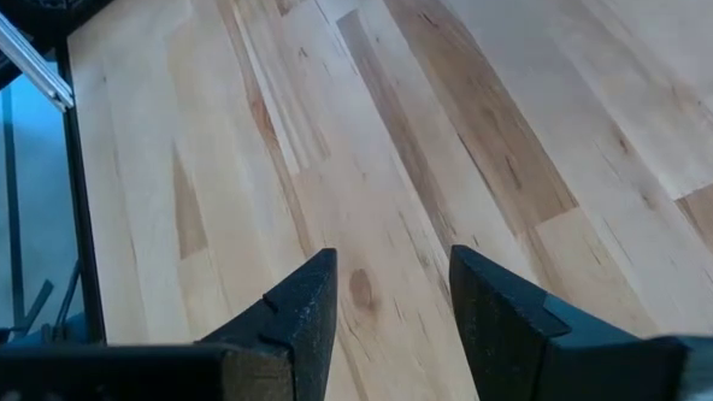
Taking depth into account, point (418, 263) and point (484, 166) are eight centimetres apart.
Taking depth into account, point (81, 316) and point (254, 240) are twenty centimetres apart.
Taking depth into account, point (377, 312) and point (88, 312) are twenty-nine centimetres apart.
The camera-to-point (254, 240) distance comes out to thirty-two centimetres.
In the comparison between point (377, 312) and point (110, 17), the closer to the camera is point (377, 312).
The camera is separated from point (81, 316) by thirty-seven centimetres.
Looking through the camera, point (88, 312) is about thirty-seven centimetres away.
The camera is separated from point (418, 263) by twenty-seven centimetres.
